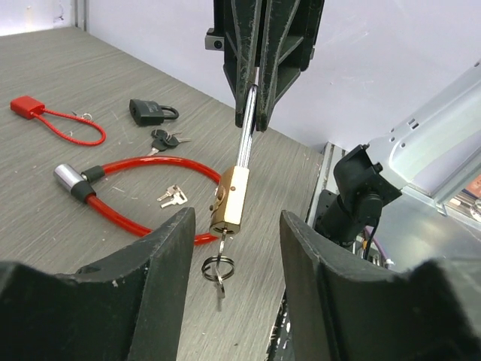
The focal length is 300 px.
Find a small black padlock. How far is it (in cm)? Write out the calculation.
Location: (146, 112)
Opposite edges: (130, 112), (178, 112)
Size in the image = 178 − 130 = 48 px
Physical size ≈ 9.1 cm
Distance = focal length × physical size ÷ size in the image = 300 × 9.1 ÷ 48 = 56.9 cm
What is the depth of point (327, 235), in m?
0.461
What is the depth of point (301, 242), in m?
0.099
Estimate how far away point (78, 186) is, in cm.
36.6
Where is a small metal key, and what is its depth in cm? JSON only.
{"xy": [179, 198], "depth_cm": 43.4}
